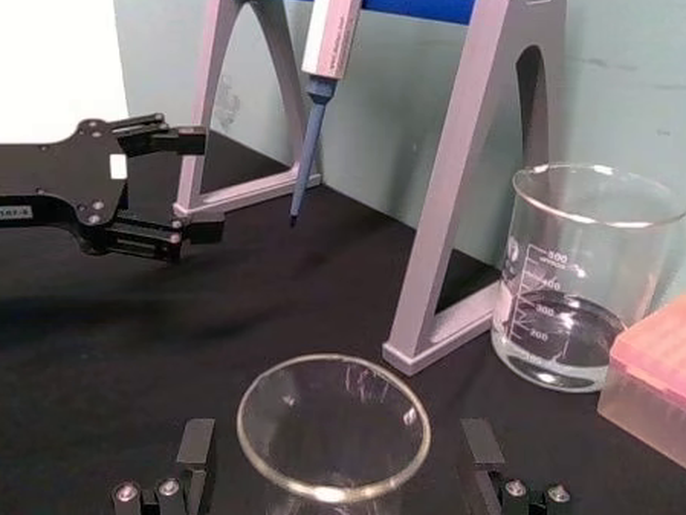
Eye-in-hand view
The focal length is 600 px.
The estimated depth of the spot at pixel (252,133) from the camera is 74.7 cm.
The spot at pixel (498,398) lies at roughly 37.0 cm from the camera.
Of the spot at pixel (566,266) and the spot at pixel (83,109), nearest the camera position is the spot at pixel (566,266).
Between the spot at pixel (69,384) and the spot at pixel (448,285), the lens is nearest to the spot at pixel (69,384).
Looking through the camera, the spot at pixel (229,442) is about 32.6 cm away.
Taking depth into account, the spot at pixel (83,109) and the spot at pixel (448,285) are 80.0 cm apart.
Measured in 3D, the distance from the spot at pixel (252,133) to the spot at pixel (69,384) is 45.6 cm.
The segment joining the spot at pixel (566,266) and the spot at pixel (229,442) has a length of 20.8 cm.
